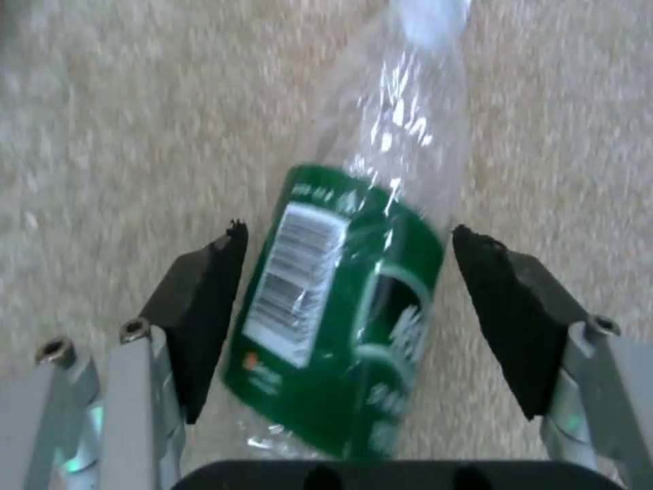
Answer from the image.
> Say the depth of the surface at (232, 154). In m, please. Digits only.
0.151
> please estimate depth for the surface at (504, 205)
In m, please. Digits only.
0.163
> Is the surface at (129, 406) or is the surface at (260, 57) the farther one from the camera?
surface at (260, 57)
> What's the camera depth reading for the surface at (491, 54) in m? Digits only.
0.170
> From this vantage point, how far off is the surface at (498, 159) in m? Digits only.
0.165
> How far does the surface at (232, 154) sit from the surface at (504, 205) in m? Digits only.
0.132
